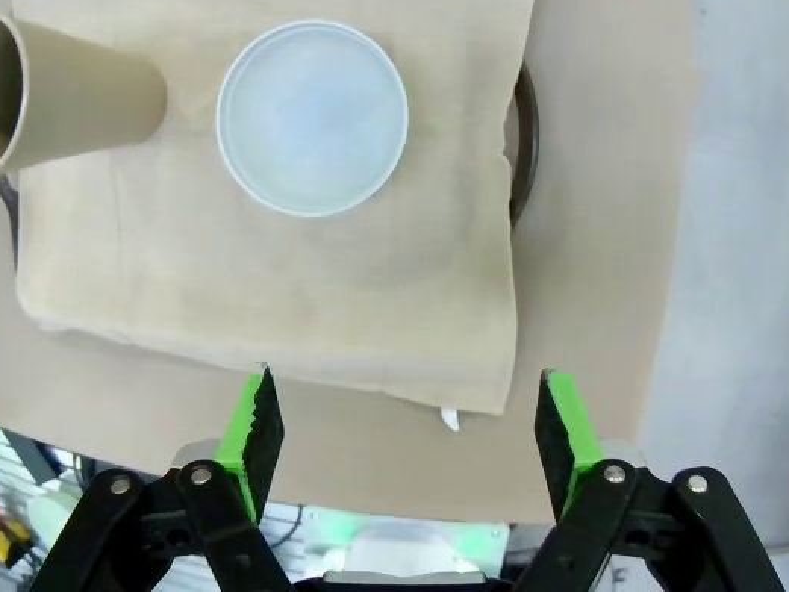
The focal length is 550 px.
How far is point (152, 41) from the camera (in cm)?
35.4
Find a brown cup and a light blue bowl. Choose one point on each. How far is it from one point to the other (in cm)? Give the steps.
Brown cup: at (5, 118), depth: about 27.7 cm
Light blue bowl: at (311, 114), depth: about 34.6 cm
Offset in the image plane: about 18.9 cm
Depth offset = 34.6 - 27.7 = 6.9 cm
Distance = sqrt(offset in the image plane^2 + depth offset^2) = sqrt(18.9^2 + 6.9^2) = 20.1 cm
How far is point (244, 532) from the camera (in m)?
0.085
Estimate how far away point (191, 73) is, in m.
0.358
